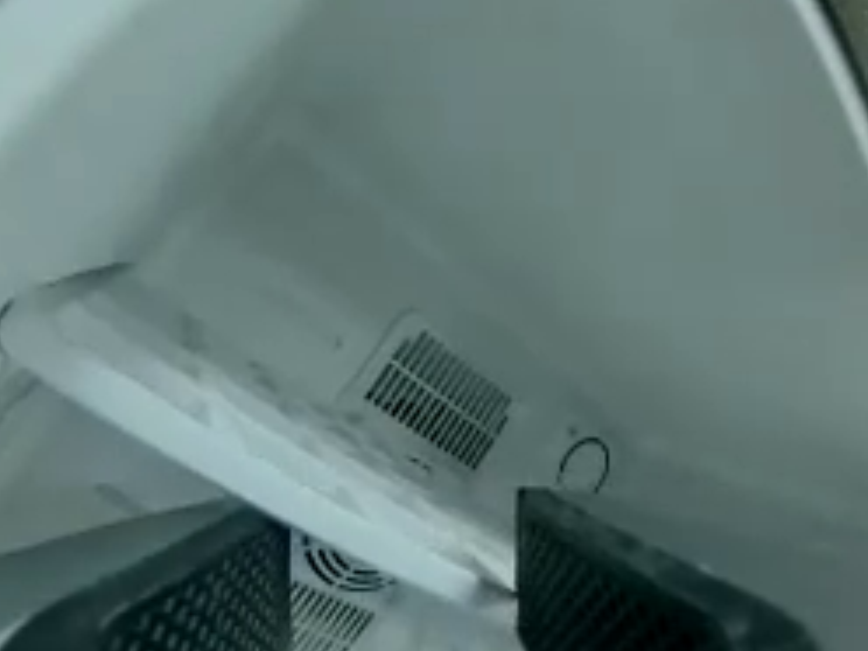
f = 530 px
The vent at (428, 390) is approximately 5 centimeters in width.
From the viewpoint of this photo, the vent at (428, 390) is 28 centimeters away.
